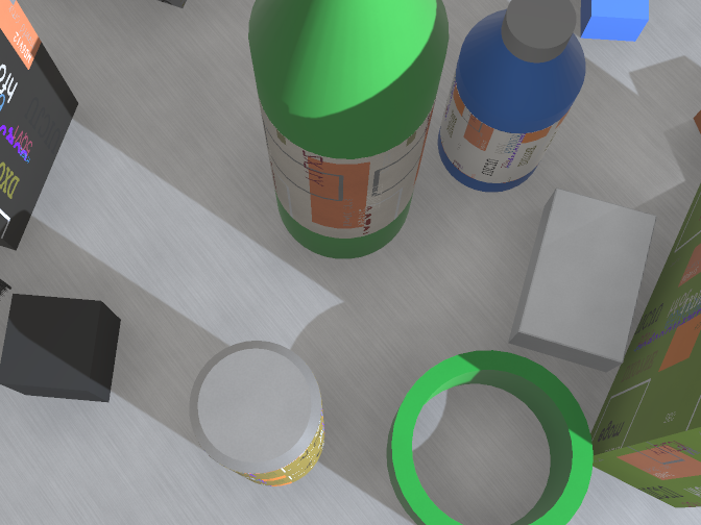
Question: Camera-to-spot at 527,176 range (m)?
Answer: 0.536m.

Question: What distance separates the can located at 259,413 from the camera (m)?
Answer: 0.373m.

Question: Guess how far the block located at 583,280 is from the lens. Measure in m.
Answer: 0.496m.

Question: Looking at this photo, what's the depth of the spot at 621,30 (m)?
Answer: 0.557m.

